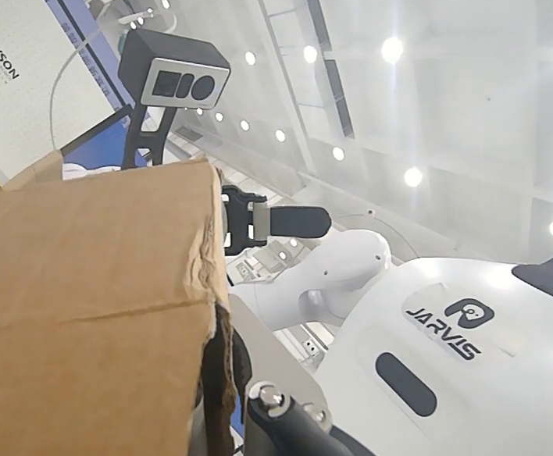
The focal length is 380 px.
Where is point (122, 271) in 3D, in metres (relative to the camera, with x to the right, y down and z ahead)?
(-0.035, 0.009, 0.081)

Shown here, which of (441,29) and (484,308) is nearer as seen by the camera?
(484,308)

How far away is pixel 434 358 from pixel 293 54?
249.06 inches

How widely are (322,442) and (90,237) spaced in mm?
74

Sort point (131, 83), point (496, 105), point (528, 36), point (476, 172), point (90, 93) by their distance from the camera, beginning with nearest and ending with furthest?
point (131, 83) < point (90, 93) < point (528, 36) < point (496, 105) < point (476, 172)

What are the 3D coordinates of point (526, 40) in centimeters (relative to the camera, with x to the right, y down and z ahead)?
(231.1, -172.5, 397.8)

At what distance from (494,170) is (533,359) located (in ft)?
16.461

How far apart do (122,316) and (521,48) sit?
490.3cm

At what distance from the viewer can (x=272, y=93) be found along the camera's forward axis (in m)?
6.746

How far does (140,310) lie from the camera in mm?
71

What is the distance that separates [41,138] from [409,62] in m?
4.134

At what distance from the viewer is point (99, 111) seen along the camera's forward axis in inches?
104.38

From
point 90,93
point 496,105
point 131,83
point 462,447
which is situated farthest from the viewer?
point 496,105

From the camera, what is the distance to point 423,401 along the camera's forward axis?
0.974 feet

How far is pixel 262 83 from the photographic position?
6798 mm

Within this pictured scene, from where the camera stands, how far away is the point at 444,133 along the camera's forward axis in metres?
4.977

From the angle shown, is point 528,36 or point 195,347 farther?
point 528,36

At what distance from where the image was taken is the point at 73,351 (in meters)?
0.062

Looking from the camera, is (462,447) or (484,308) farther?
(484,308)

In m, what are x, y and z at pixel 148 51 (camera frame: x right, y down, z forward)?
(-0.074, -0.101, 0.226)

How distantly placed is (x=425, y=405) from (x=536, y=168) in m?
4.896

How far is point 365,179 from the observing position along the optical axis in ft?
20.503

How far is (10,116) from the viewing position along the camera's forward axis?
242.1cm
